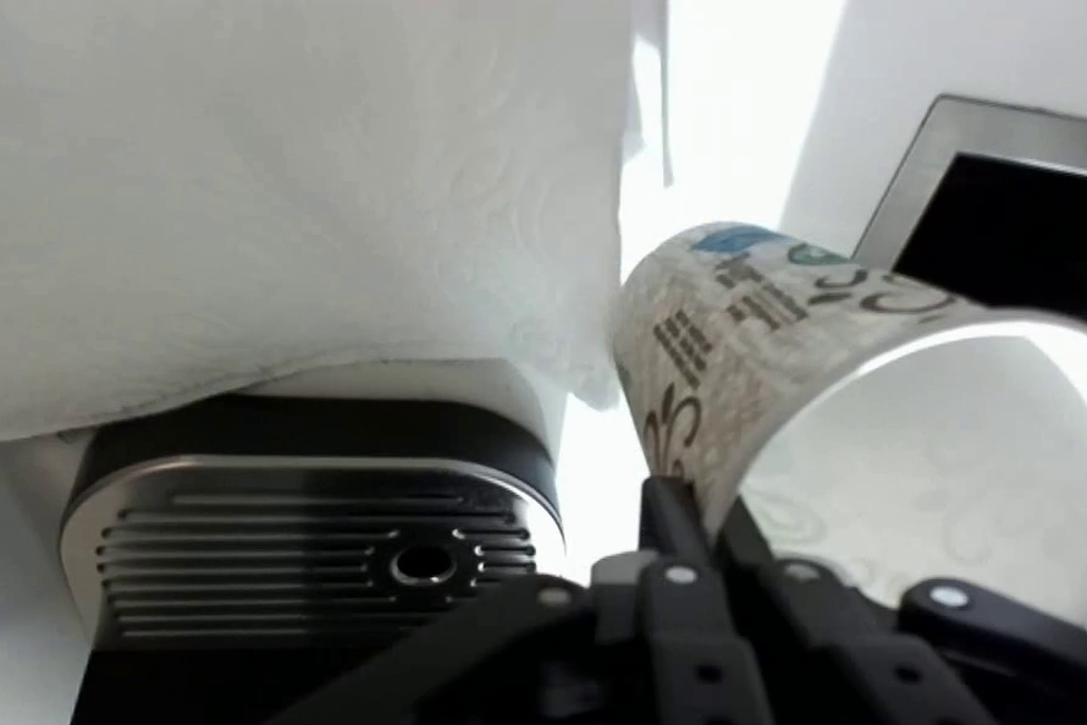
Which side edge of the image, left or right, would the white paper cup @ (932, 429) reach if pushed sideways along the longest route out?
Left
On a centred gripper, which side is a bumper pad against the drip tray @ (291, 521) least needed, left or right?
Right
